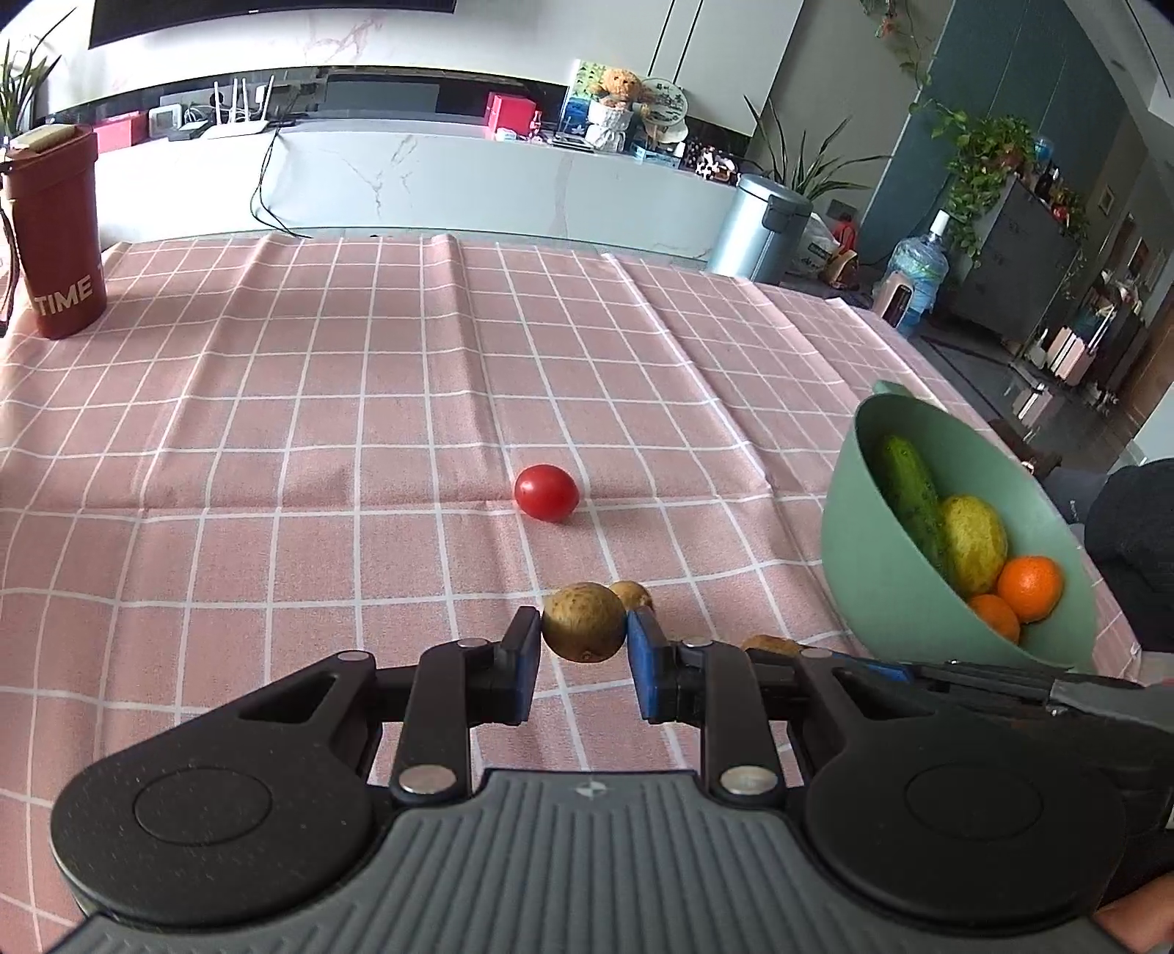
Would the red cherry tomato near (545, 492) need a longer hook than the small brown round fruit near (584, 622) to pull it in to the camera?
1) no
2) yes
2)
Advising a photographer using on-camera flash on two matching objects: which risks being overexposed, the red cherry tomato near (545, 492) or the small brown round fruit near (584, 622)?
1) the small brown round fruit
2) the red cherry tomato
1)
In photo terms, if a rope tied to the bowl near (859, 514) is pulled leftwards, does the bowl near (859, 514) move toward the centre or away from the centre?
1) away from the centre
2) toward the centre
2)
